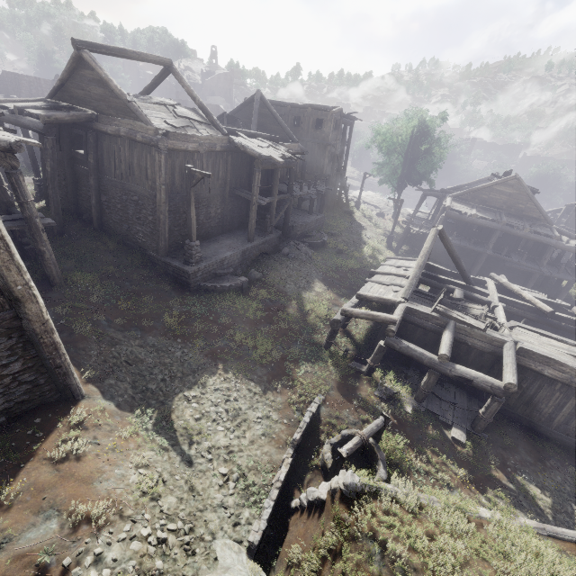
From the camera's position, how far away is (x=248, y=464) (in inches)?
345

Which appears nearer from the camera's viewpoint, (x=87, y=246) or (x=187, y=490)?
(x=187, y=490)

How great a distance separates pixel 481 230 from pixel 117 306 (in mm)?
30005

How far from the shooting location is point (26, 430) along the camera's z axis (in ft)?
21.4

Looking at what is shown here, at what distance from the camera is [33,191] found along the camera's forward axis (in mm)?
20266

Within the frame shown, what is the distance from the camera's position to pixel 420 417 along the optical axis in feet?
38.7

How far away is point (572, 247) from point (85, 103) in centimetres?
3488

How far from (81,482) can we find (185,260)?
34.7ft

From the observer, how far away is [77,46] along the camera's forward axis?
42.4 ft

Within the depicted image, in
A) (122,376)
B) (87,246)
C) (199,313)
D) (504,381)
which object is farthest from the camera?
(87,246)

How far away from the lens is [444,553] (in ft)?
17.0

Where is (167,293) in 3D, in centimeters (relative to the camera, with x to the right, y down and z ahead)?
(-595, 29, 1427)

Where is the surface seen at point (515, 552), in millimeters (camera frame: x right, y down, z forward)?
(4186, 4865, 5305)

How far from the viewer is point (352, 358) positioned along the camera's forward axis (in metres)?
13.9

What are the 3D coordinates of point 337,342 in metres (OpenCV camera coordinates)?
(2.62, 2.85, 15.09)

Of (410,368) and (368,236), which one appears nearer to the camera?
(410,368)

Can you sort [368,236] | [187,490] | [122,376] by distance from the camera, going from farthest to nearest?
[368,236] > [122,376] > [187,490]

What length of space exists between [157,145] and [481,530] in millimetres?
16769

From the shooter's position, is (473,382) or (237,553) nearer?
(237,553)

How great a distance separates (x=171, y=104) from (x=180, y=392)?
14.2 metres

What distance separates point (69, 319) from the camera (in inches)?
390

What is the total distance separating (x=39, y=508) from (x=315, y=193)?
24409mm

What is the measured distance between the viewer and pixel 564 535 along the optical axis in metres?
6.11
